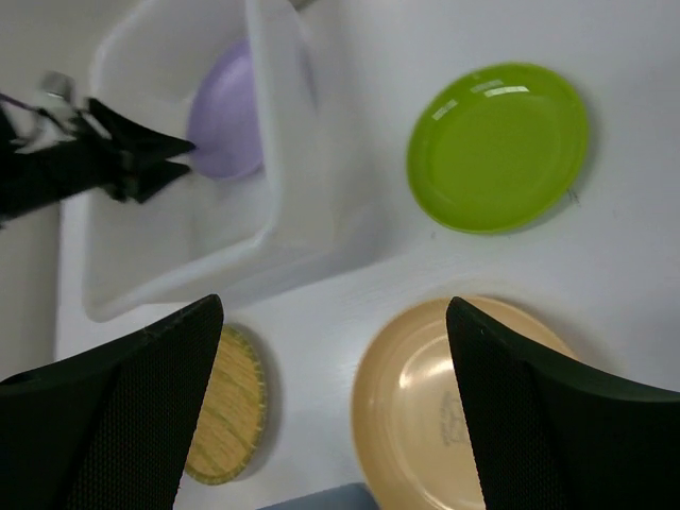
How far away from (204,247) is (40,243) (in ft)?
1.754

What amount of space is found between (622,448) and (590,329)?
28.5 cm

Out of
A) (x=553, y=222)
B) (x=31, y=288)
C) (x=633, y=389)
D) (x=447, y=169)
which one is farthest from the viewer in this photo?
(x=31, y=288)

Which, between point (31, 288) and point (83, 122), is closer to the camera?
point (83, 122)

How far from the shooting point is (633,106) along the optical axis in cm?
31.0

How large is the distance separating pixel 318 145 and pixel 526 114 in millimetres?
223

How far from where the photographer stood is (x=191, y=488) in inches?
19.69

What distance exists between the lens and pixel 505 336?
0.103m

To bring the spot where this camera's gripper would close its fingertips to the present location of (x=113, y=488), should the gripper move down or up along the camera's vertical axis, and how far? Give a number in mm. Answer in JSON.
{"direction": "down", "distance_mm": 29}

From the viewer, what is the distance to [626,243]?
29.8 cm

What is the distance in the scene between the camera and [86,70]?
1.992 ft

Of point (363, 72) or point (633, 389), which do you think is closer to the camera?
point (633, 389)

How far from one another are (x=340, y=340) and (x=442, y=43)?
314 mm

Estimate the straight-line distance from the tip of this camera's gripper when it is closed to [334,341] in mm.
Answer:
284

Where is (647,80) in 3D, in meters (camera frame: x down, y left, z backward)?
(-0.128, -0.223, -0.308)

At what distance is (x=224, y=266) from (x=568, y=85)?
31.5 centimetres

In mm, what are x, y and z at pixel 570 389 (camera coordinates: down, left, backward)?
(23, -37, -70)

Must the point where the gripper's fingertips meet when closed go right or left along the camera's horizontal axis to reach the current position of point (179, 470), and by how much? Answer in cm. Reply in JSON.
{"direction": "left", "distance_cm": 4.1}

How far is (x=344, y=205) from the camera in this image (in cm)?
44.5

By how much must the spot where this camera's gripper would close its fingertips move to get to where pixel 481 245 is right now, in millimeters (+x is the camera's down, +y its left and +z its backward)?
(-24, -119, -207)

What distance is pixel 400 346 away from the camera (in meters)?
0.378

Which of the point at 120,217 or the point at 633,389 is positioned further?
the point at 120,217

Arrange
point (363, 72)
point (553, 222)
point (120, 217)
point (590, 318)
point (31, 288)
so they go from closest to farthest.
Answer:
point (590, 318) < point (553, 222) < point (363, 72) < point (120, 217) < point (31, 288)

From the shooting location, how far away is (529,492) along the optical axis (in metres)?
0.081

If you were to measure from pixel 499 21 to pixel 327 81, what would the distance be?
7.82 inches

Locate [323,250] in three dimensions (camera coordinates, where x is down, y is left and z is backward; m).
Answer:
(-0.002, 0.027, -0.437)

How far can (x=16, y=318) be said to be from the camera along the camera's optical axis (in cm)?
77.9
